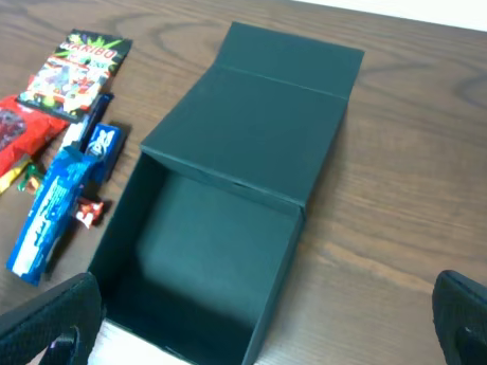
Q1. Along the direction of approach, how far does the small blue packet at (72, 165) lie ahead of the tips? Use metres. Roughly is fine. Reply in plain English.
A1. Moving straight along its axis, the tool tip reaches the level of the small blue packet at (72, 165) after 0.32 m.

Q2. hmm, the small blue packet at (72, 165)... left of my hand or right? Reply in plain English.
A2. In this image, the small blue packet at (72, 165) sits on the gripper's left.

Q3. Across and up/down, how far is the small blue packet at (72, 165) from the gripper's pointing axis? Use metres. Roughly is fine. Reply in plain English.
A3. To line the gripper up with the small blue packet at (72, 165) in its own frame, it should move 0.24 m left and 0.10 m down.

